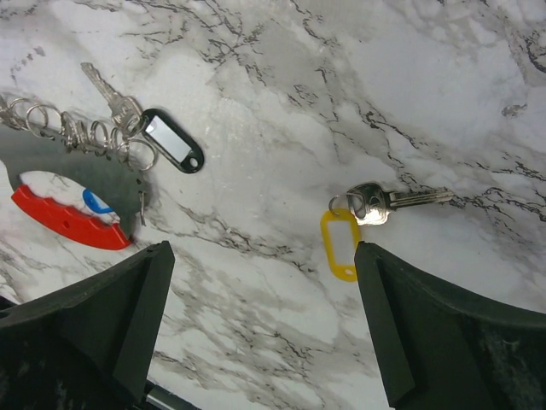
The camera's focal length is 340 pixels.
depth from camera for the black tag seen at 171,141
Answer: 208 mm
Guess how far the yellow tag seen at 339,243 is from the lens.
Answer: 202 mm
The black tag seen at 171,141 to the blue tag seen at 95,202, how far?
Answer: 91 mm
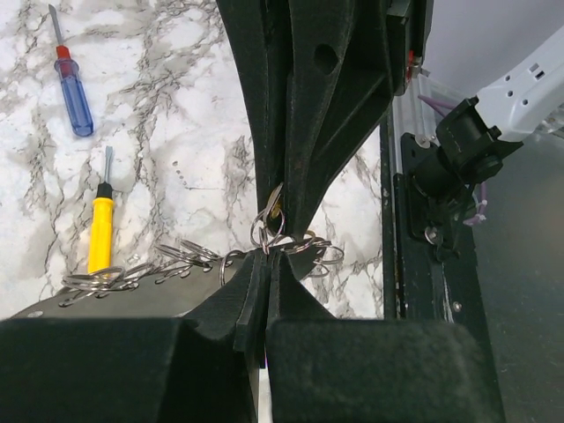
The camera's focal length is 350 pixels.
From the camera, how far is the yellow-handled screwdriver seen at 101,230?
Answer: 312 mm
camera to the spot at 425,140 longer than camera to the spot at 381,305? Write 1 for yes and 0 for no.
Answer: 1
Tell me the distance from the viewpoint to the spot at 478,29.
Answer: 611 mm
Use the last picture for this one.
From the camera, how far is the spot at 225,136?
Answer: 437 mm
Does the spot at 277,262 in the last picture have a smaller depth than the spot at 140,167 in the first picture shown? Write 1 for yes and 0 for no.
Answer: 1
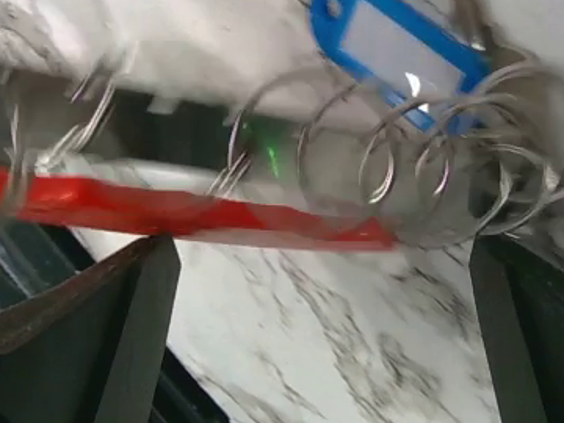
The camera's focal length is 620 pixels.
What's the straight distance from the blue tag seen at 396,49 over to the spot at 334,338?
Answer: 108 mm
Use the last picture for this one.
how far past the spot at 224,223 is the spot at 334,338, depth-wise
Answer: 65 mm
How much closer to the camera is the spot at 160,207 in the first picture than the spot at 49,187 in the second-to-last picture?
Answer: 93 mm
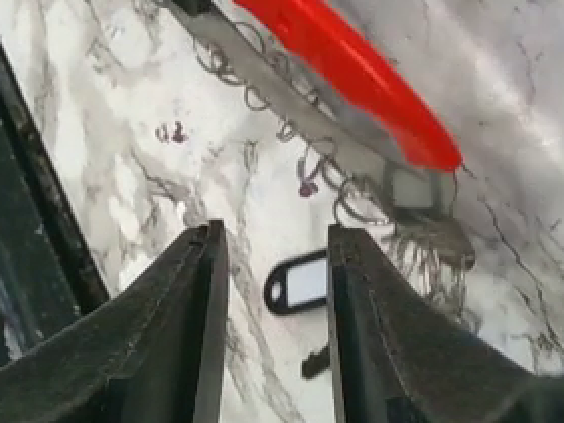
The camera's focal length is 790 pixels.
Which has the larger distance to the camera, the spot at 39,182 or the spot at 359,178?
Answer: the spot at 39,182
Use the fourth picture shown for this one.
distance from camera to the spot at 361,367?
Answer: 90 mm
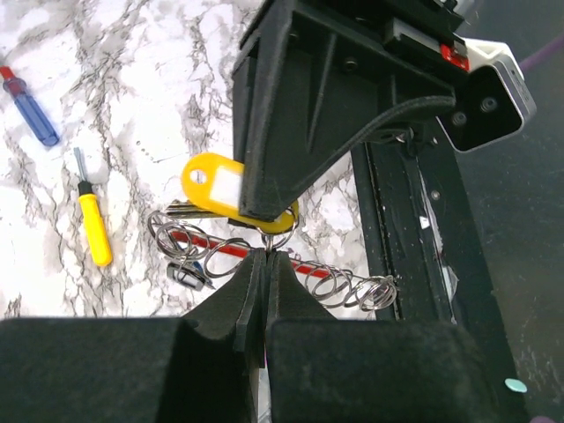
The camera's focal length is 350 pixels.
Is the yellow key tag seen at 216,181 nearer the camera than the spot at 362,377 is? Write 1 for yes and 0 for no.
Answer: 0
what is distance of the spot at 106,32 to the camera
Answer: 481 mm
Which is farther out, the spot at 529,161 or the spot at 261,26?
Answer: the spot at 529,161
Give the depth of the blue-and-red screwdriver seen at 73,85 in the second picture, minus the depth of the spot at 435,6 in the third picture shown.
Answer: 246 mm
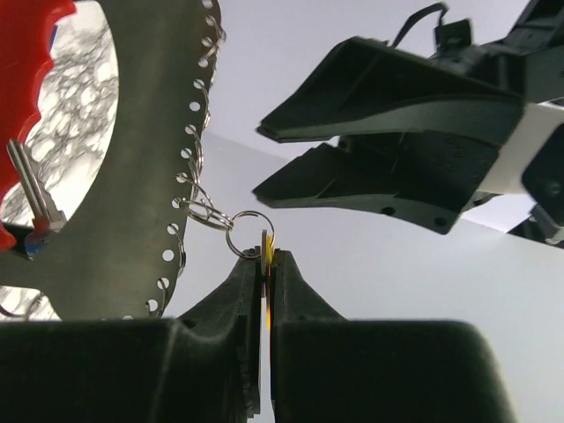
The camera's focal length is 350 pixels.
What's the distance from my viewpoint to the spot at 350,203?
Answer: 196 mm
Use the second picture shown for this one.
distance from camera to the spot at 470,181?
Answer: 436 mm
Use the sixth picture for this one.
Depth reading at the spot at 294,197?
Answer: 184 mm
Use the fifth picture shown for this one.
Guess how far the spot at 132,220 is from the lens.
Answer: 392 mm
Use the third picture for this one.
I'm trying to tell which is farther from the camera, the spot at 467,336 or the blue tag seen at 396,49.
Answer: the spot at 467,336
